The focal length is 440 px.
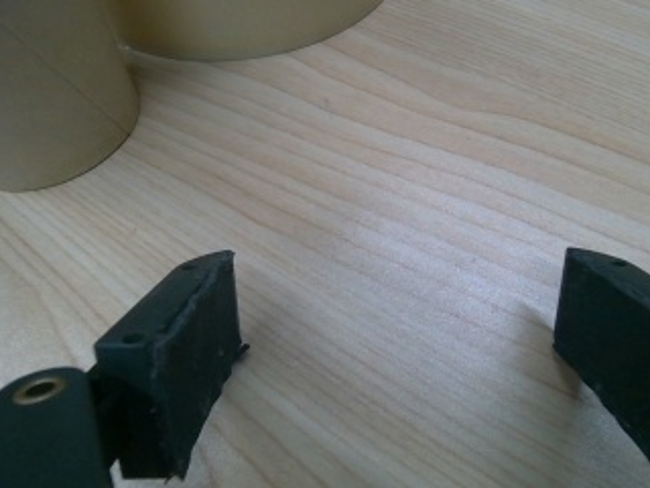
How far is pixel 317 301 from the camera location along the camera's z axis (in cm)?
11.0

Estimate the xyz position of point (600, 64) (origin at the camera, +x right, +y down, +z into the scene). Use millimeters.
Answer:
(95, -62, 145)

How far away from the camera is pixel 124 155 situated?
13.7cm

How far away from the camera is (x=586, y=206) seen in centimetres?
11.8

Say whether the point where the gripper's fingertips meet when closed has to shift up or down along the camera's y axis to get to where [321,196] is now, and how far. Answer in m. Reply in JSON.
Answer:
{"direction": "up", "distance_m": 0.020}

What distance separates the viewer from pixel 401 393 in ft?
0.319

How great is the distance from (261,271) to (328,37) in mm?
94

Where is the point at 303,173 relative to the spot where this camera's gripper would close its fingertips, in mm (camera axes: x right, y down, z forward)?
(-24, -27, 18)

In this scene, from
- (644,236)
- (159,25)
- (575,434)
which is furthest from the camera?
(159,25)

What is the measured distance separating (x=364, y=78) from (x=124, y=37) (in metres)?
0.085

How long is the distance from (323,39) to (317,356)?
0.114 m

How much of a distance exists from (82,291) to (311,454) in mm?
70

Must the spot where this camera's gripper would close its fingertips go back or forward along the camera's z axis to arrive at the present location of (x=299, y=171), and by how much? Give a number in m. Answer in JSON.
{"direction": "forward", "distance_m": 0.019}

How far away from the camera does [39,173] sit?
12.7cm

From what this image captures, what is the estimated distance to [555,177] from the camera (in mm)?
123

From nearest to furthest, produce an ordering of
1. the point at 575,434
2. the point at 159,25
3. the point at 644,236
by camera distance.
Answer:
the point at 575,434 < the point at 644,236 < the point at 159,25

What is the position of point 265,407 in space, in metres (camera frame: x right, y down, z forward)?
(-0.013, 0.036, 0.098)

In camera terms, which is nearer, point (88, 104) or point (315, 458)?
point (315, 458)

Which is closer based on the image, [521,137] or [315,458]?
[315,458]

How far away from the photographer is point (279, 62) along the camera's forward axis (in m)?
0.154

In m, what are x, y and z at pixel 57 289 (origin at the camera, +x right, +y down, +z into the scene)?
(-0.066, 0.011, 0.116)

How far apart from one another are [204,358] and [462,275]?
2.62 inches

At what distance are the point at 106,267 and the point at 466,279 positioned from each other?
3.63 inches

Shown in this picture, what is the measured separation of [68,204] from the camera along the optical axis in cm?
12.9

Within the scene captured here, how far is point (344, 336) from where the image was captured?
10.5cm

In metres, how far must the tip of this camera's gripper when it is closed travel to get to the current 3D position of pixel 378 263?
0.005

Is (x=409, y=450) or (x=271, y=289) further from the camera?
(x=271, y=289)
